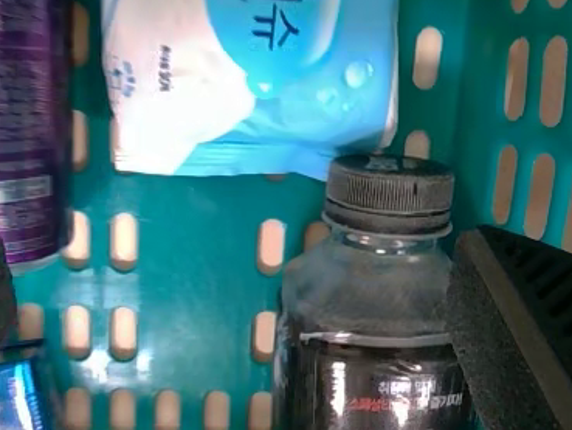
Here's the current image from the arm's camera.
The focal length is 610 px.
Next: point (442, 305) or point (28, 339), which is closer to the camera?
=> point (442, 305)
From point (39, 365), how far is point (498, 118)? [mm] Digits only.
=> 187
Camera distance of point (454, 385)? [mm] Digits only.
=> 179
